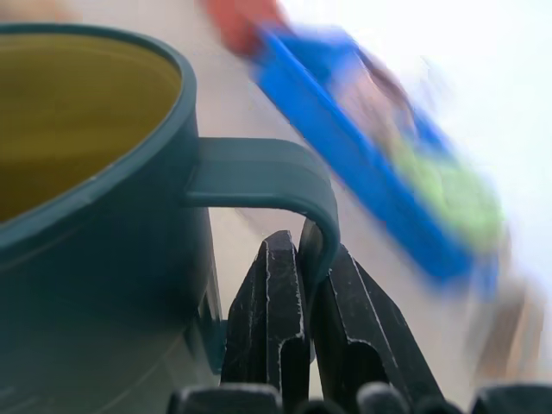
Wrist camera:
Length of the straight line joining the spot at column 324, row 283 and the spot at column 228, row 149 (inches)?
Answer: Around 1.4 inches
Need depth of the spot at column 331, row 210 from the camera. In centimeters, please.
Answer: Around 6.3 centimeters
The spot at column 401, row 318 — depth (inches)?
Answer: Around 2.5 inches
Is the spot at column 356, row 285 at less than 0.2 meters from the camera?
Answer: Yes
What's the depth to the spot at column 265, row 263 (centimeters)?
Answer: Around 7.5 centimeters
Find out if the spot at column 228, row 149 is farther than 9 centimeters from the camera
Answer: No
